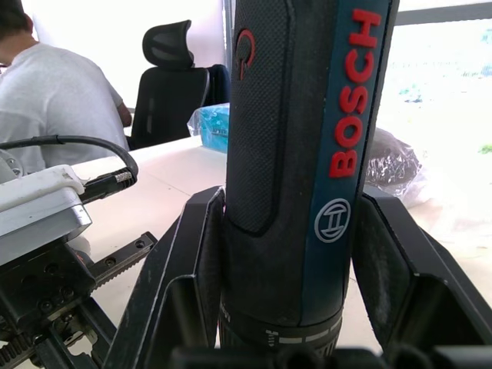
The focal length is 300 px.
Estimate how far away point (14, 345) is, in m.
0.138
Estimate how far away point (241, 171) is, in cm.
7.1
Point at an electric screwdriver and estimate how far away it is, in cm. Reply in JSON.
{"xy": [311, 57], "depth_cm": 5.7}
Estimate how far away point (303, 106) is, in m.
0.060
